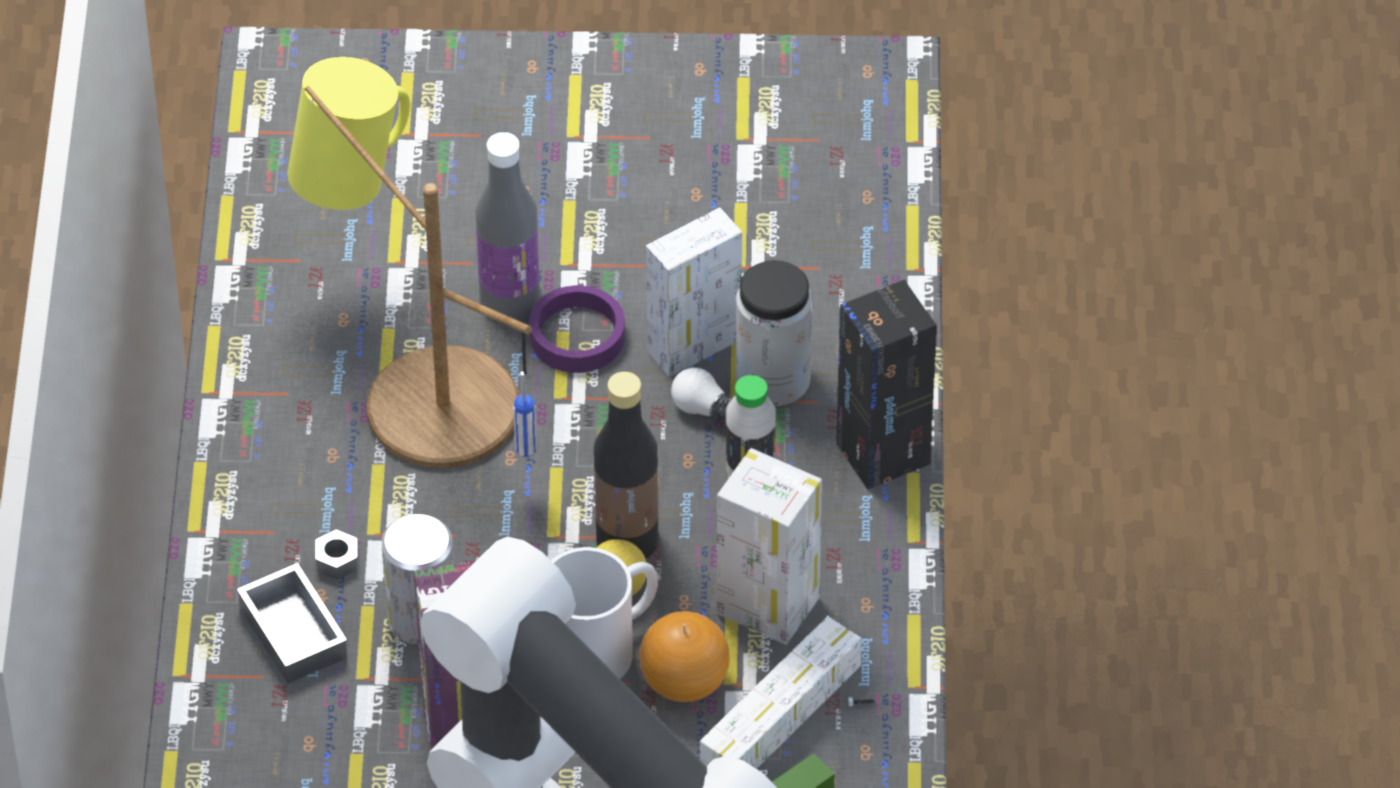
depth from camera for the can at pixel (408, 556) 513 centimeters
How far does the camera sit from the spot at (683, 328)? 538 centimeters
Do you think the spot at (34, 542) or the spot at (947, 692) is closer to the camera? the spot at (34, 542)
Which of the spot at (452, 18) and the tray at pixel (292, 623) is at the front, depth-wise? the tray at pixel (292, 623)
